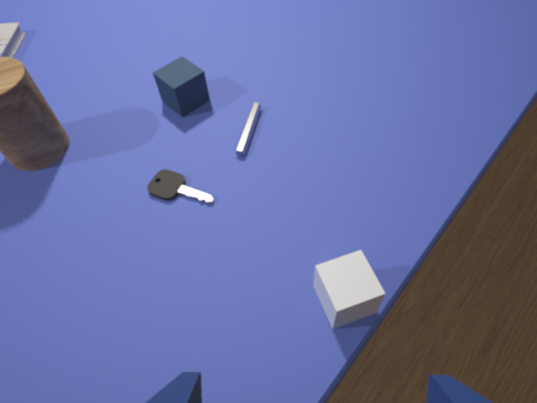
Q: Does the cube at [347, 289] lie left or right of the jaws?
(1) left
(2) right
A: 2
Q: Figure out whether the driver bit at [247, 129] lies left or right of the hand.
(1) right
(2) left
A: 2
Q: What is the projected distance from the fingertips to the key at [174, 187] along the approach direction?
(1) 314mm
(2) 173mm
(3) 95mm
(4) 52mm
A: 2
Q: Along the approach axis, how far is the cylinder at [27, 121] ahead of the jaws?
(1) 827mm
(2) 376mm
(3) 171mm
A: 3
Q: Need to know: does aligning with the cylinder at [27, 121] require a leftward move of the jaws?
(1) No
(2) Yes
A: 2
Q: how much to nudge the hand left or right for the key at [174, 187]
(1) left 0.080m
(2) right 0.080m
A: 1
